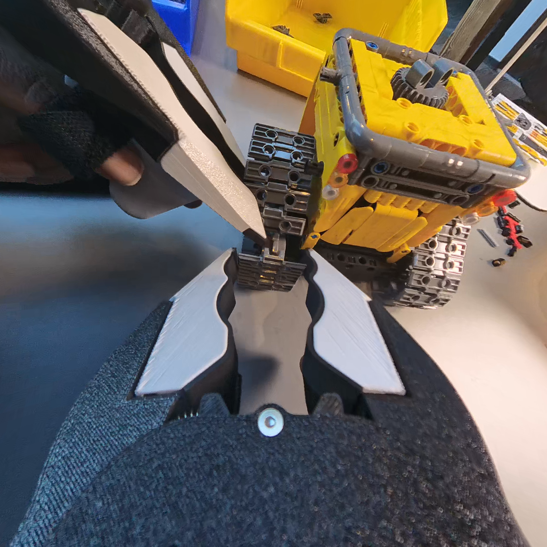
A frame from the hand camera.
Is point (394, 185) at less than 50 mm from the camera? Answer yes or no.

no

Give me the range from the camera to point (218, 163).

102 mm

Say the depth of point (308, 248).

144 mm

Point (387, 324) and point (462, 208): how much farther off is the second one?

33 mm

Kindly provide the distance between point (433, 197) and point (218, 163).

101 mm

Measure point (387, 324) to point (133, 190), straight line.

127 mm

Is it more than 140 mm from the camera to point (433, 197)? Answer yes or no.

no

